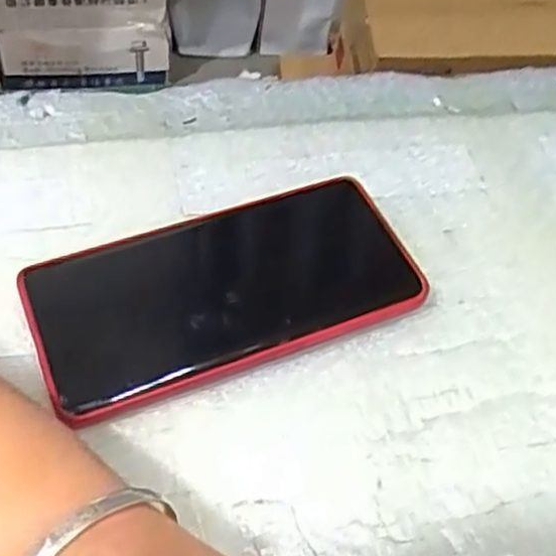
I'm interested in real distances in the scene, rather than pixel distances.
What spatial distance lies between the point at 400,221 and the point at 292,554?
16.8 cm

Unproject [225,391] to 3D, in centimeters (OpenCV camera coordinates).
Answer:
(-2.1, 4.5, 30.1)

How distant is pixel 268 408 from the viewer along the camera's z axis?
0.978 ft

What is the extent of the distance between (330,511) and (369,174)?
0.17m

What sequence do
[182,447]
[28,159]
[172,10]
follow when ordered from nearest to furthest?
[182,447]
[28,159]
[172,10]

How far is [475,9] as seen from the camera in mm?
1413

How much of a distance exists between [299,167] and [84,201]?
108mm

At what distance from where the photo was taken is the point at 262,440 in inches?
11.40

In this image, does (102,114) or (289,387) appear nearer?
(289,387)

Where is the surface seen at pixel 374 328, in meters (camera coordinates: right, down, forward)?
(0.041, 0.022, 0.325)

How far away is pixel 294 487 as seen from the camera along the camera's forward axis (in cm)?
28.2

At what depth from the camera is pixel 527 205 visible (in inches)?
14.85

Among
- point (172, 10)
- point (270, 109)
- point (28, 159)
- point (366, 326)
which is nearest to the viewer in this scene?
point (366, 326)

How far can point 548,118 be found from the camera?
0.42 m

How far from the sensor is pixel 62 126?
0.38 metres

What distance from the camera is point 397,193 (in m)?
0.37

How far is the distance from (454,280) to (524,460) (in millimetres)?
85

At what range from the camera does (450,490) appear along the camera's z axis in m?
0.29

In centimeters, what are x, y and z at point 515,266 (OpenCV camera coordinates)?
(11.1, -0.6, 35.8)

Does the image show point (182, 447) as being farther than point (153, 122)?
No

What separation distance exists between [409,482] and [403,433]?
20mm

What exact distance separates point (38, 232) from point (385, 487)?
186 mm
